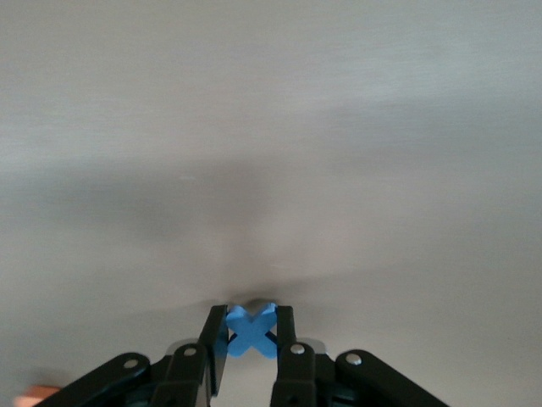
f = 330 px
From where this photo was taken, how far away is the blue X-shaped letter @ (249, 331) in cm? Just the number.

14.9

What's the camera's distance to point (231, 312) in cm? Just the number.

15.2

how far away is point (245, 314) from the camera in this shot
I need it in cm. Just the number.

15.2

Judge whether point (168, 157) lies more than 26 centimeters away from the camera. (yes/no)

no

